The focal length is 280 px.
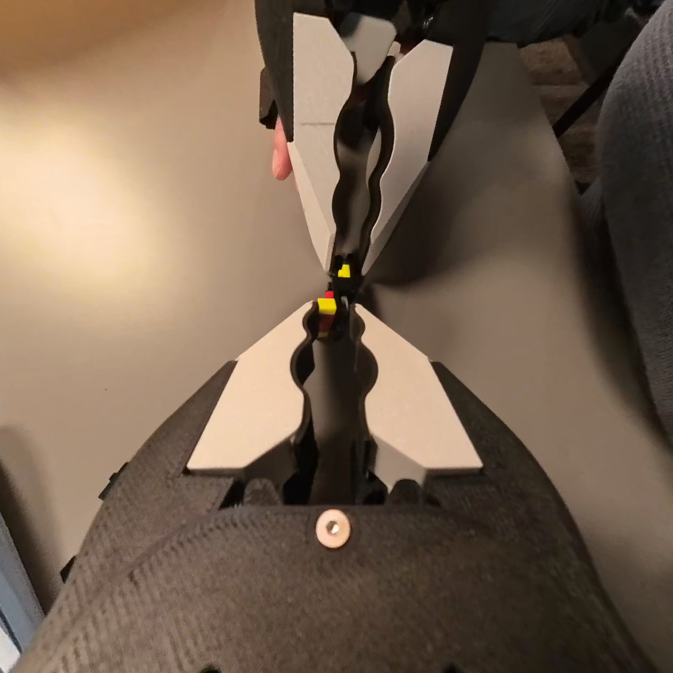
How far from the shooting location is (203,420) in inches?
2.94

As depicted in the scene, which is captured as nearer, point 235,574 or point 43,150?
point 235,574

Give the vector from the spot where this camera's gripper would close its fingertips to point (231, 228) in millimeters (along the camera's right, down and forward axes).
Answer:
(-62, -48, 14)

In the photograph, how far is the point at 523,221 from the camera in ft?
0.647

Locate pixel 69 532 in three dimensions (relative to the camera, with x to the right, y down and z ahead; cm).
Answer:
(-11.5, 8.4, 12.1)

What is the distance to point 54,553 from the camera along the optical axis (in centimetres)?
11.9

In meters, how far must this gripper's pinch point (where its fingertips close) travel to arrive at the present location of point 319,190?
0.058

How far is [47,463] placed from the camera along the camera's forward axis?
0.126 meters

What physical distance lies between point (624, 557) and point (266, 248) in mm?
259

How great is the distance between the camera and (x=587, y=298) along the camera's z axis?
189mm

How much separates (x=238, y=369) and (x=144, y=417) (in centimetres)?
8.0

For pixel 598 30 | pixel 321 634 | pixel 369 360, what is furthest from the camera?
pixel 598 30

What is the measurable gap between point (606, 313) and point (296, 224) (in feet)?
0.696

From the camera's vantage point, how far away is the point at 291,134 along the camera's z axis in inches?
4.85

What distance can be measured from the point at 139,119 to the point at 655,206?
0.956 feet

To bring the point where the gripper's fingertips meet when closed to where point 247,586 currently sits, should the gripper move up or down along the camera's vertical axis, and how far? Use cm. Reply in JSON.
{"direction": "down", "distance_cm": 5.4}

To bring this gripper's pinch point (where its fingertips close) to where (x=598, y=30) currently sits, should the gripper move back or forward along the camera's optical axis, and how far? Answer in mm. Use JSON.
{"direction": "forward", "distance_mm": 1187}

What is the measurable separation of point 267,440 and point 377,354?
47mm

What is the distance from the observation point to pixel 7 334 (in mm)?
136

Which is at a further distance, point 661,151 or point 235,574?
point 661,151

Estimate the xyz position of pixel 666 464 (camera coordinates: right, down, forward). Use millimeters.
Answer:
(196, 76, 168)

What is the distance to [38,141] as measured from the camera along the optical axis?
0.162m

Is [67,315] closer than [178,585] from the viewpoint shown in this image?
No

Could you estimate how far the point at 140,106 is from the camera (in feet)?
0.579

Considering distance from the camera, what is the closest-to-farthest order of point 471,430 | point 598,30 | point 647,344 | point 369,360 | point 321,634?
point 321,634, point 471,430, point 369,360, point 647,344, point 598,30

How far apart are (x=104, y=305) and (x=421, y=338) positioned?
0.172 m

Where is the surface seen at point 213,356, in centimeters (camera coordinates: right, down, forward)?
(-6.4, 1.0, 14.8)
